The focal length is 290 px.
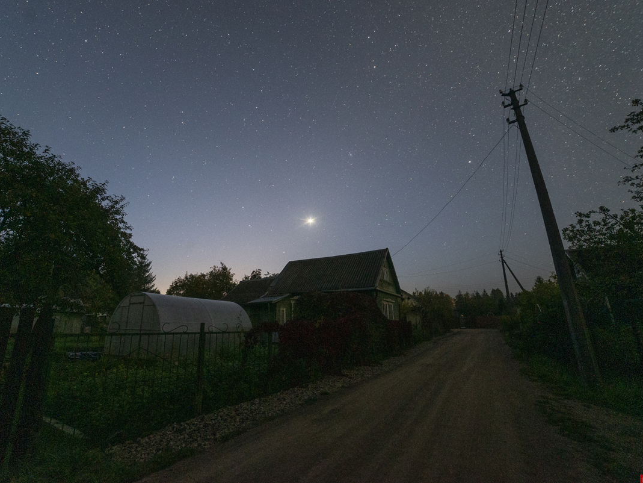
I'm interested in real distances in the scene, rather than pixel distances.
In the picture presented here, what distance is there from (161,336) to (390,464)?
11.5 metres

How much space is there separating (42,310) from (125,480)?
7.96 feet

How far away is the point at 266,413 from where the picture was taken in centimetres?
591

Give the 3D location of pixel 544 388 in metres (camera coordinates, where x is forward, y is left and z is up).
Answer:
(7.98, -5.98, -3.95)

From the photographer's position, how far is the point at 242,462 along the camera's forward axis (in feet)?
12.5

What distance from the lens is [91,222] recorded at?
38.9 ft

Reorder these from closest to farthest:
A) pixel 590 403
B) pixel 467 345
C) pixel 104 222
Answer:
pixel 590 403 → pixel 104 222 → pixel 467 345

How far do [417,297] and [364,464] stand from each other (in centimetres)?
4363

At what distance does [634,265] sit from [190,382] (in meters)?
12.3

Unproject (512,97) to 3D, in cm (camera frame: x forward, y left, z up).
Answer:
(1007, -648, 486)

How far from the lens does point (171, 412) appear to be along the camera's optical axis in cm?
536

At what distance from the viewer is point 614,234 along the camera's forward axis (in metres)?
9.35

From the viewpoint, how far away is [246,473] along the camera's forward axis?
3554mm

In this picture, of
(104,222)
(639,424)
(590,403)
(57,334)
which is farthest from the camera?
(104,222)

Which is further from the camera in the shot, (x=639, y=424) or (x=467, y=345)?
(x=467, y=345)

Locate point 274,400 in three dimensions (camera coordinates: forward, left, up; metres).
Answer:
(6.84, 1.13, -3.78)

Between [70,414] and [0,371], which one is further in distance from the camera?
[70,414]

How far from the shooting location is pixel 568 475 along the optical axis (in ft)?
11.6

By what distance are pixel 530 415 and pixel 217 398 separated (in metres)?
6.31

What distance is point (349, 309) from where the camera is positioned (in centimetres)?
1409

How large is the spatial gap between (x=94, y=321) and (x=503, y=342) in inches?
1426

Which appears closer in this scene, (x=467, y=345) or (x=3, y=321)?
(x=3, y=321)

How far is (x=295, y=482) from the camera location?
3337mm
